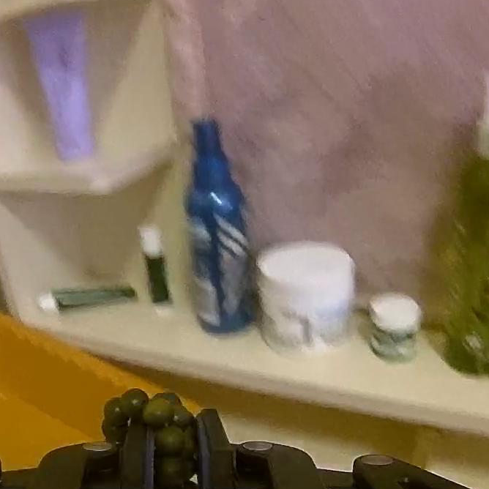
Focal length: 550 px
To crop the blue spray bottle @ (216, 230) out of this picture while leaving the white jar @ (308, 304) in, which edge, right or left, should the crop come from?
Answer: Left
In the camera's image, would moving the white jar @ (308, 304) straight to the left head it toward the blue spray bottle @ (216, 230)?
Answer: Yes
